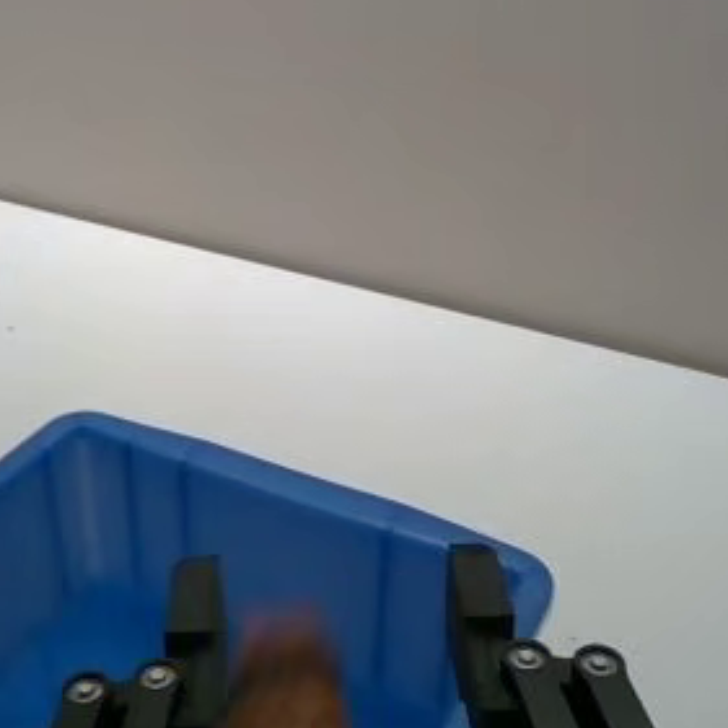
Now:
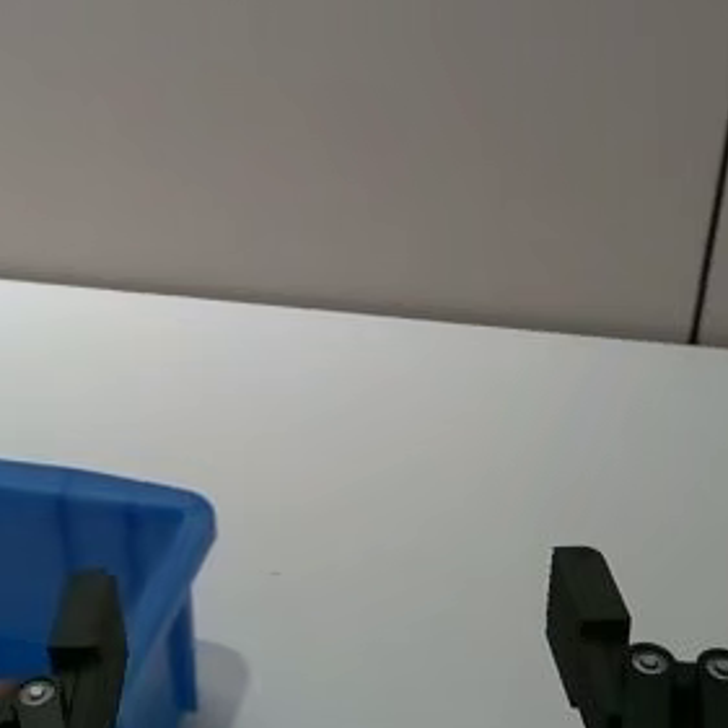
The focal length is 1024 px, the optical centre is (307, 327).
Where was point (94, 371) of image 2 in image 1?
[387, 383]
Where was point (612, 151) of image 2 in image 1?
out of view
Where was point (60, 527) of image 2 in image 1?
[381, 561]
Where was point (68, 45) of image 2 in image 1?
[404, 48]
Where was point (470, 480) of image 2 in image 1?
out of view
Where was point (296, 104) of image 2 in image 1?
[637, 134]
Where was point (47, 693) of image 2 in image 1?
on the gripper
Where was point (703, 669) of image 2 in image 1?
on the gripper
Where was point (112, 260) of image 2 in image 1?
[409, 268]
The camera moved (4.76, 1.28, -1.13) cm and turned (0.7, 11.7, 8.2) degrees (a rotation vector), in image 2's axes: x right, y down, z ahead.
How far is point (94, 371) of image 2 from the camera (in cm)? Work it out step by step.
Match in image 1: (387, 383)
Lens distortion: small
Corrected for the turn = (387, 383) rotated by (-0.7, -11.7, -8.2) degrees = (186, 399)
Shift in x = 186 - 94 = 92 px
Pixels from centre = 186 - 307 = -121 px
Depth = (focal length * move right - pixels from centre * move ahead) / shift = (1024 * 4.76 - (-121) * (-1.13)) / 92 = (4874.24 - 136.73) / 92 = 4737.51 / 92 = 51.5 cm
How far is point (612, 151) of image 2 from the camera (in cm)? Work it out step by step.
Match in image 1: out of view, so can't triangulate
Estimated depth: about 50.2 cm
